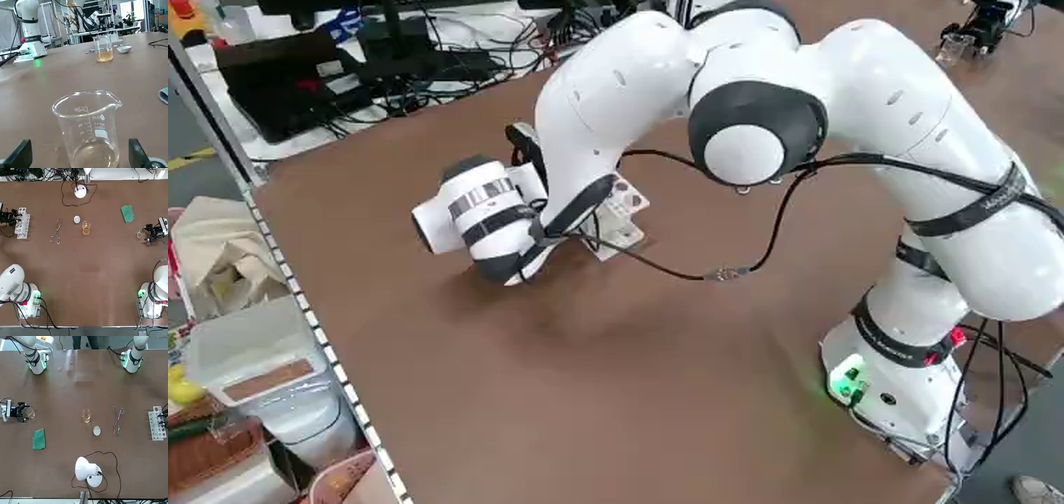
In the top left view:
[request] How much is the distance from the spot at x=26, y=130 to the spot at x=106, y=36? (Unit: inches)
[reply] Roughly 19.6 inches.
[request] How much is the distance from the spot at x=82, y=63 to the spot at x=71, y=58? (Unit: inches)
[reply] Roughly 7.2 inches.
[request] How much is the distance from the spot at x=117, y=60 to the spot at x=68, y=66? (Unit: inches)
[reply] Roughly 8.3 inches.
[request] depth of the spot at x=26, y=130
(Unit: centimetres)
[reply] Roughly 26.7 centimetres.
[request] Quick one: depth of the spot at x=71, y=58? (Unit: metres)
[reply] Roughly 0.887 metres.
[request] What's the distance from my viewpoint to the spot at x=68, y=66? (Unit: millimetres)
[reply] Roughly 712 millimetres.
